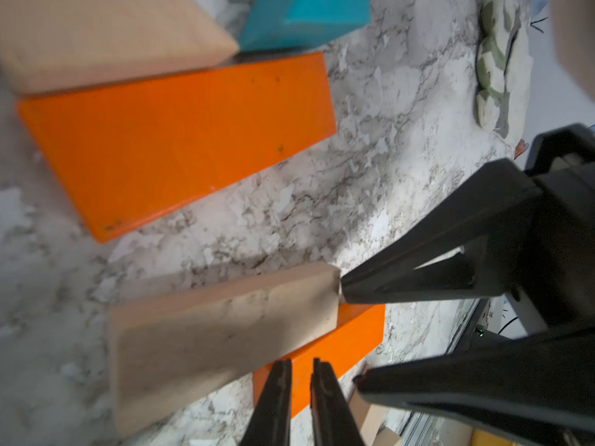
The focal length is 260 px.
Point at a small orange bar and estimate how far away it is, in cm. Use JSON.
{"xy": [143, 146], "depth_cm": 6.0}
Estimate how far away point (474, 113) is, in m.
0.278
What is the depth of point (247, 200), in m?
0.098
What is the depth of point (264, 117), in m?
0.081
